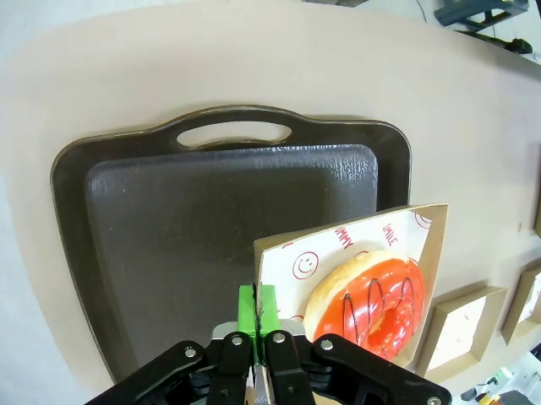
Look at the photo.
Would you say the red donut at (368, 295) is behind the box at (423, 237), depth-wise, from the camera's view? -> nope
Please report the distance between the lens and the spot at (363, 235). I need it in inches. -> approx. 6.6 in
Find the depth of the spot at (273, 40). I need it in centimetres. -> approx. 22.2 cm
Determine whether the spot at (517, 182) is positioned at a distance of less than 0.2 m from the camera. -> nope
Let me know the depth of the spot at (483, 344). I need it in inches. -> approx. 14.1 in
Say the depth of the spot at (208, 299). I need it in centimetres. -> approx. 26.5 cm
